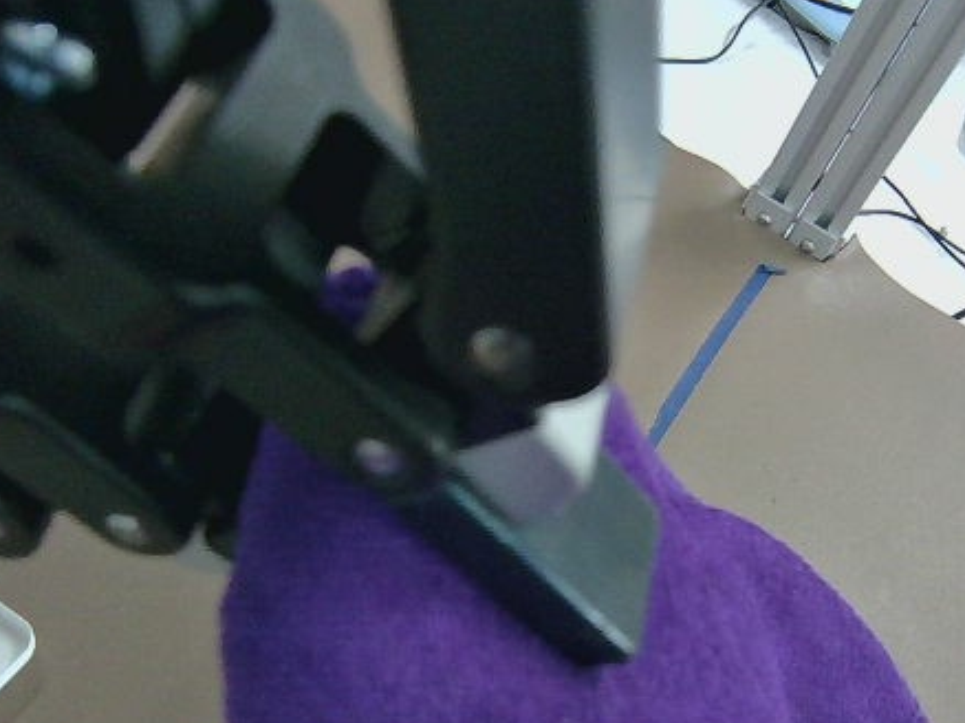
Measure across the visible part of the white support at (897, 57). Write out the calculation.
Physical span ≈ 5.8 cm
Opposite edges: (851, 27), (939, 85)
Apparent span = √((939 − 851)² + (85 − 27)²) = 105 px
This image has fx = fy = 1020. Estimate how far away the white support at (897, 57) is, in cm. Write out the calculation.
Depth = focal length × physical span ÷ apparent span = 1020 × 5.8 ÷ 105 = 56.3 cm
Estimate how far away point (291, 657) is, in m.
0.117
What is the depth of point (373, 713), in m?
0.115
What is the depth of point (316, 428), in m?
0.106
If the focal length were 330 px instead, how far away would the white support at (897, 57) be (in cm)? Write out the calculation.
Depth = focal length × physical span ÷ apparent span = 330 × 5.8 ÷ 105 = 18.2 cm
